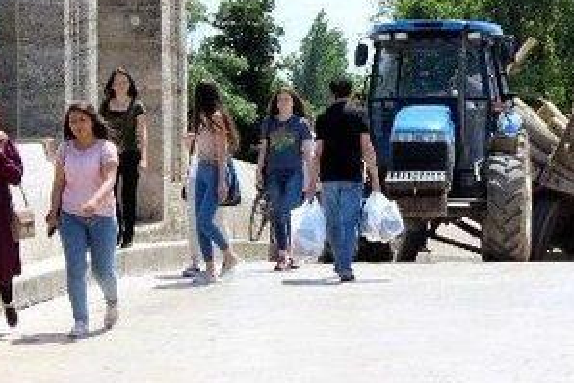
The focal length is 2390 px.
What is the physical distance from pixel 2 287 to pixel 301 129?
5.78 m

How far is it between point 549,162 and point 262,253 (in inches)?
163

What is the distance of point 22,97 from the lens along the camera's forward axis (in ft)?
104

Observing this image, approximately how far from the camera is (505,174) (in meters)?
24.9

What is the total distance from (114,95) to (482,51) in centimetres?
694

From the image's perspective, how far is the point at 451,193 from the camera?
84.7 ft

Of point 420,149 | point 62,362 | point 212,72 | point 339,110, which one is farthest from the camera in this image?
point 212,72

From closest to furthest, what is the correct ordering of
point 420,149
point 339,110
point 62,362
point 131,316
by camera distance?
point 62,362
point 131,316
point 339,110
point 420,149

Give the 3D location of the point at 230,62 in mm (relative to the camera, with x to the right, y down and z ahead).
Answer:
(-1874, -4253, 78844)

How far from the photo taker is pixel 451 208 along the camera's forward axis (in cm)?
2550

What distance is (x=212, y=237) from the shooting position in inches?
763

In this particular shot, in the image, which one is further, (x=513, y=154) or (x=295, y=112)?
(x=513, y=154)

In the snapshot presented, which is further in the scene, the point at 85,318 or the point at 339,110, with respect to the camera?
the point at 339,110

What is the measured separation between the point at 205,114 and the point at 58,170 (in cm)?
384

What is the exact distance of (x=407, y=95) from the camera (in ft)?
85.5

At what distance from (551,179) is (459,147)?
2.32 metres

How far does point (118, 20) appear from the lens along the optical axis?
120ft

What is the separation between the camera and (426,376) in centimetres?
1251

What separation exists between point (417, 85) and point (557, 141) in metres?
2.99

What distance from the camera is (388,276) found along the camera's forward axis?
2043 centimetres

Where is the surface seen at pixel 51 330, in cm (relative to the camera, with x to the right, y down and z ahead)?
(-155, 91, 1586)

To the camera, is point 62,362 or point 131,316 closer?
point 62,362

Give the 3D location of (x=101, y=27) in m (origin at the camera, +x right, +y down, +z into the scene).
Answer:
(-2.84, -2.50, 36.58)
